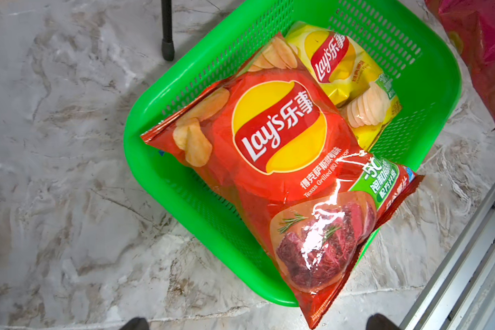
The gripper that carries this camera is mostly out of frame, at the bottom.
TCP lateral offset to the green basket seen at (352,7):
Right 5.2 inches.
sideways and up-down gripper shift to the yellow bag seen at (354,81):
Right 4.8 inches, up 2.9 inches.
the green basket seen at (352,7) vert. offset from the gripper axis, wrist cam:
Up 6.2 inches.
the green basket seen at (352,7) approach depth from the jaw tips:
13.1 inches.
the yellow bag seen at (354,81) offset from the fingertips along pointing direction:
10.0 inches.
